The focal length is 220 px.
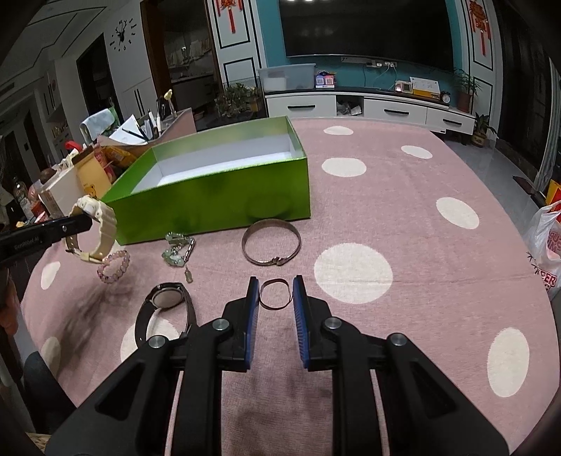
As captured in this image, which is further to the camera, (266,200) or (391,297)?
(266,200)

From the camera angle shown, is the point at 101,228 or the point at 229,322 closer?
the point at 229,322

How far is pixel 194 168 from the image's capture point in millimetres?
396

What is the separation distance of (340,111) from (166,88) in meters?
2.144

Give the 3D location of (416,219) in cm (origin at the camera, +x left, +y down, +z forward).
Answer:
(-16.5, -1.0, 21.9)

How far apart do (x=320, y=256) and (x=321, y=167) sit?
18.5cm

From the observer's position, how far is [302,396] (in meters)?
0.111

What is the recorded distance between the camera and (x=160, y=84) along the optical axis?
6.290 ft

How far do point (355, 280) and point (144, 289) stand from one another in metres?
0.213

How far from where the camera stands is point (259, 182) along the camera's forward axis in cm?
20.8

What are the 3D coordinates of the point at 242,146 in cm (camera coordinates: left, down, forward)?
(6.6, -15.0, 37.7)

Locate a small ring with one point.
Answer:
[276,294]

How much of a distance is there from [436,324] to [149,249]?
317 mm

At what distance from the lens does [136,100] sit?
203.4cm

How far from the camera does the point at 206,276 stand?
20.1 centimetres

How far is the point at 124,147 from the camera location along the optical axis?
1.410ft

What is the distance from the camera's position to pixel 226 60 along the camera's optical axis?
5.388 ft

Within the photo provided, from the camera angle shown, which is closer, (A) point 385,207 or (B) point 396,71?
(A) point 385,207
